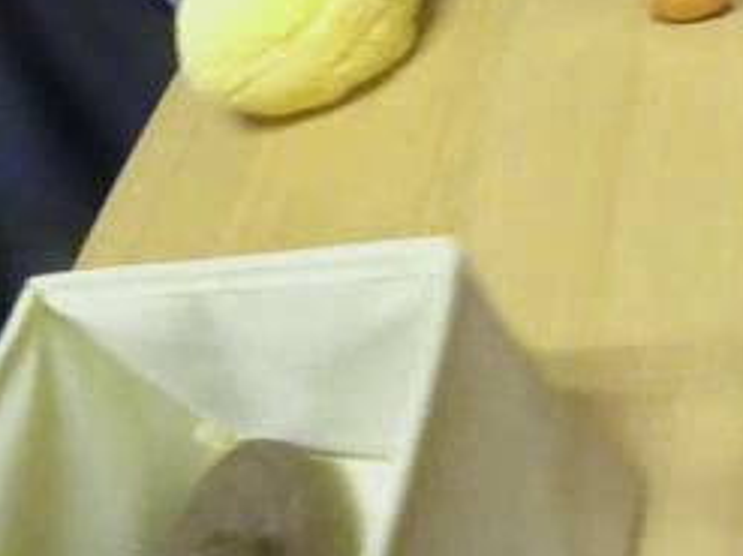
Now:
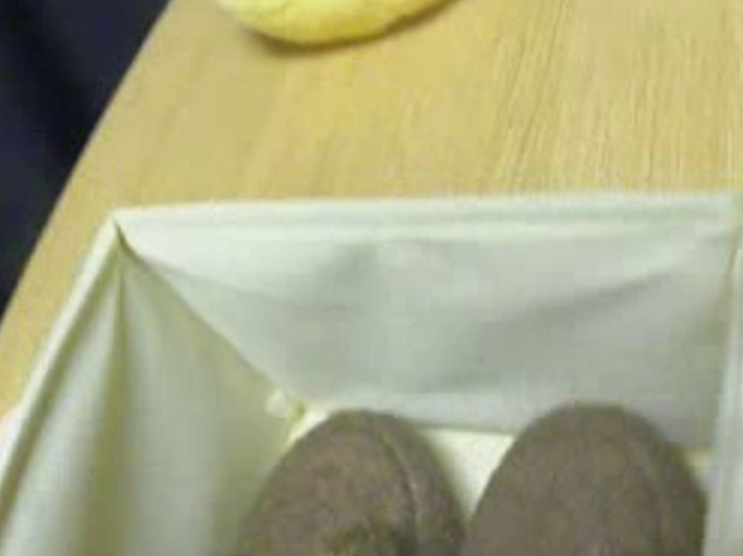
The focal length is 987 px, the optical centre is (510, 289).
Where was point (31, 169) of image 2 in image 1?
[61, 242]
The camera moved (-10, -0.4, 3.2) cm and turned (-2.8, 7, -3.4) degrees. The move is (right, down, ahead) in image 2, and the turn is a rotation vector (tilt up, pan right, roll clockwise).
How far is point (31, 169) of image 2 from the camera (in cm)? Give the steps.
Match in image 1: (61, 242)
Lens distortion: too large to triangulate
Depth by eye ≈ 98.9 cm
